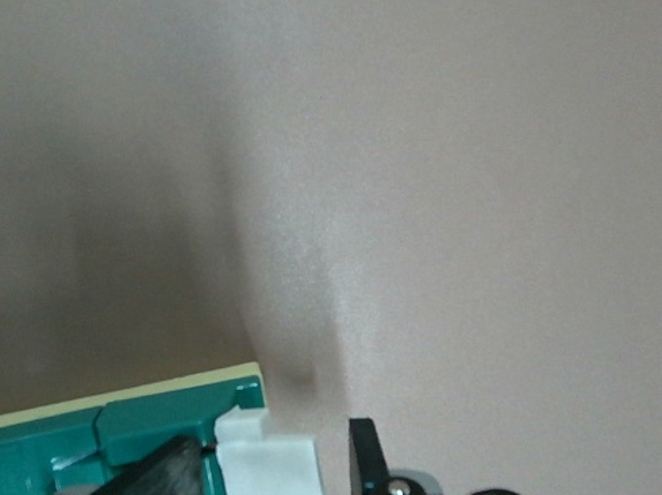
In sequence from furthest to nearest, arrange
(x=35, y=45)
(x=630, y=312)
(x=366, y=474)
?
1. (x=630, y=312)
2. (x=35, y=45)
3. (x=366, y=474)

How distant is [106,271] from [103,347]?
27 mm

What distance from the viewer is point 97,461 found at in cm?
15.3

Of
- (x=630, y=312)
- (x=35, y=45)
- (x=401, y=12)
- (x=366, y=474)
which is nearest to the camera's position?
(x=366, y=474)

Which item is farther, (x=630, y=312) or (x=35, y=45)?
(x=630, y=312)

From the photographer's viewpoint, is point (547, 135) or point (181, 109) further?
point (547, 135)

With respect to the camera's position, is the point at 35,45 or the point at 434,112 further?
the point at 434,112

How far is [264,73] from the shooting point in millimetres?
194

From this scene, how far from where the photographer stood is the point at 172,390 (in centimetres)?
17.6

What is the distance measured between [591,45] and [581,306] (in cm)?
10.8

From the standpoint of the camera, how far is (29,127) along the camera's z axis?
17.7 cm

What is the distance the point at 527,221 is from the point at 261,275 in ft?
0.363

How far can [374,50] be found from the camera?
203 millimetres

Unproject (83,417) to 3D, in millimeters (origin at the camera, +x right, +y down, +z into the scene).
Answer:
(-79, 54, 160)

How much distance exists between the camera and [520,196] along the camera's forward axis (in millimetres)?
217

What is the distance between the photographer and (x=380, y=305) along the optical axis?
0.673ft

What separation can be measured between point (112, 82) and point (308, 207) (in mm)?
83

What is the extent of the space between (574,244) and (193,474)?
6.84 inches

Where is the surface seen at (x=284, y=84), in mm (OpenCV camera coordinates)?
(-18, -61, 196)

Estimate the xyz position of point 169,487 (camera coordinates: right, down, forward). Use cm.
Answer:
(-4.0, 5.9, 12.4)

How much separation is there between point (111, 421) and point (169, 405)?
0.018 m

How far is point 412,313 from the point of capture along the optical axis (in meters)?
0.208

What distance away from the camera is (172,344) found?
188mm
